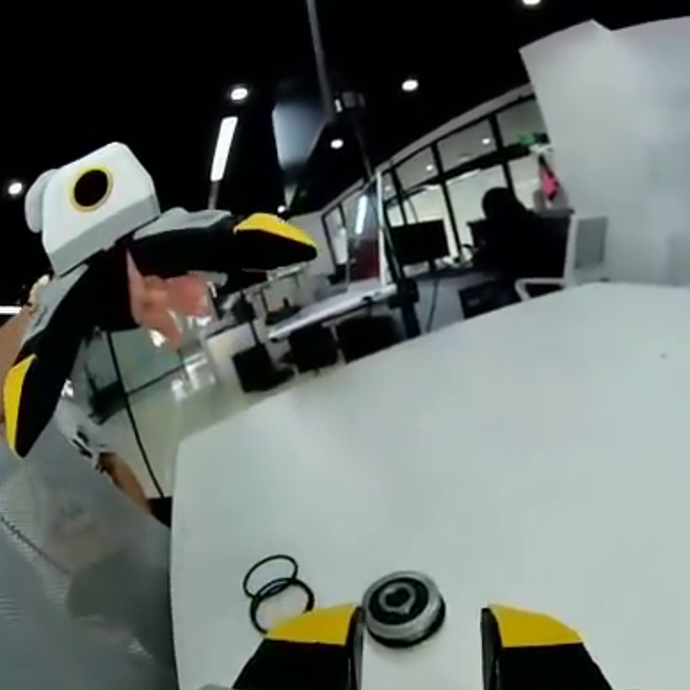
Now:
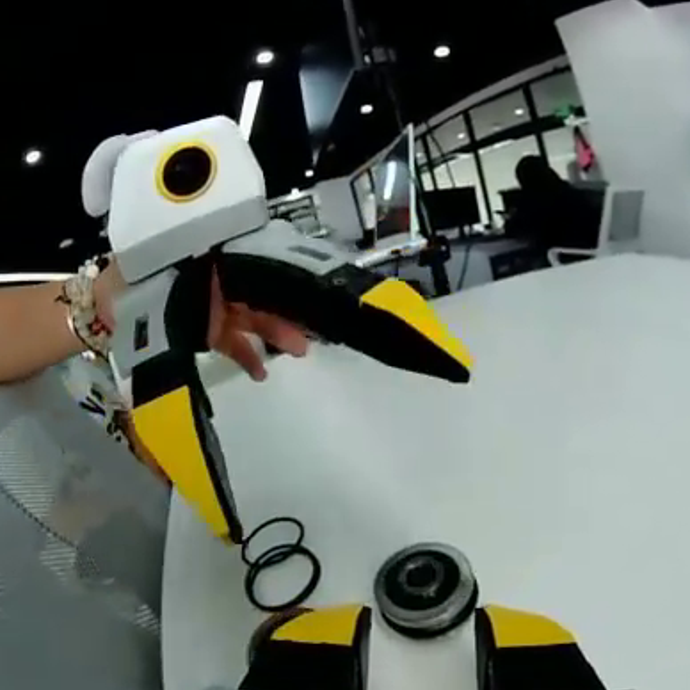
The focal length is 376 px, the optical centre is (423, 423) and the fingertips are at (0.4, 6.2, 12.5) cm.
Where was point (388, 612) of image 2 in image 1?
[372, 626]
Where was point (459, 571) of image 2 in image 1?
[428, 595]
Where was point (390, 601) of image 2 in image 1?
[373, 618]
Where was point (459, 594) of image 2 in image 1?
[429, 613]
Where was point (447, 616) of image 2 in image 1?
[420, 629]
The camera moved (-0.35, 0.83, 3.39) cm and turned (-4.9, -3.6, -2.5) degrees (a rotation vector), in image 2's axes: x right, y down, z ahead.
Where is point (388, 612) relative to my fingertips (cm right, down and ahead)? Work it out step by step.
Match in image 1: (372, 626)
Lens distortion: too large to triangulate
Estimated depth ≈ 13.6 cm
Right of the camera ≈ -1.4 cm
Down from the camera ≈ 7.5 cm
Offset = (right, down, depth) - fingertips = (-1.4, 7.5, 13.6) - (0.4, 6.2, 12.5) = (-1.8, 1.3, 1.1) cm
Would the fingertips close on that exact spot? maybe
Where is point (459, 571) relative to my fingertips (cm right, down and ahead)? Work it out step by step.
Match in image 1: (428, 595)
Lens distortion: too large to triangulate
Estimated depth ≈ 14.3 cm
Right of the camera ≈ 1.4 cm
Down from the camera ≈ 6.0 cm
Offset = (right, down, depth) - fingertips = (1.4, 6.0, 14.3) - (0.4, 6.2, 12.5) = (1.0, -0.2, 1.8) cm
Would the fingertips close on that exact spot? no
